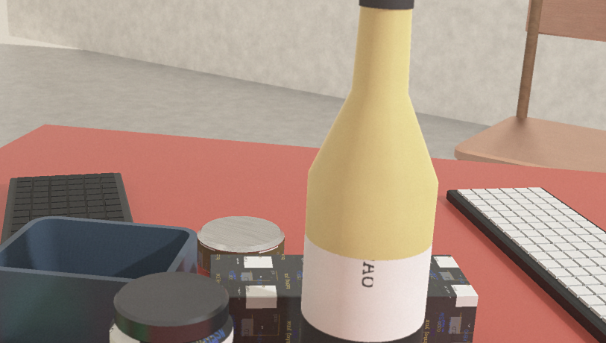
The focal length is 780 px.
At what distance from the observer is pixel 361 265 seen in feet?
1.417

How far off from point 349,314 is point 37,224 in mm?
322

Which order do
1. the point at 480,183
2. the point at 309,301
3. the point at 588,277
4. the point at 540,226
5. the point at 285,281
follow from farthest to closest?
the point at 480,183
the point at 540,226
the point at 588,277
the point at 285,281
the point at 309,301

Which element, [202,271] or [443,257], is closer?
[443,257]

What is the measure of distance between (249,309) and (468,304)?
16.0 centimetres

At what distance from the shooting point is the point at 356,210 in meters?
0.423

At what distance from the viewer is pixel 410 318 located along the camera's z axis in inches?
17.80

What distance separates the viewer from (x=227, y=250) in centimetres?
72.2

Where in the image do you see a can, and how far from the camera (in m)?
(238,238), 0.740 m

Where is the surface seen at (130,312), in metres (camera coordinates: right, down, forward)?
(-0.097, 0.080, 0.440)

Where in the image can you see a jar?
(171,314)

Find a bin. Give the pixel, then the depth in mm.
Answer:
(72, 297), 559 mm

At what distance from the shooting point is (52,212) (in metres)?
0.829

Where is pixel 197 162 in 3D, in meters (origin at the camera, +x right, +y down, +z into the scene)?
(-0.146, -0.013, 1.074)

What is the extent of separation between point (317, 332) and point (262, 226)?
1.052ft

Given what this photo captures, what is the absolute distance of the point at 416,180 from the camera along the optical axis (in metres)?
0.427

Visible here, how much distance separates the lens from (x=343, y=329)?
44.7 cm

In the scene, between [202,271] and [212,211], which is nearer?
[202,271]

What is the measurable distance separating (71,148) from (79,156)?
0.038 meters

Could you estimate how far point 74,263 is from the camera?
66.5 centimetres
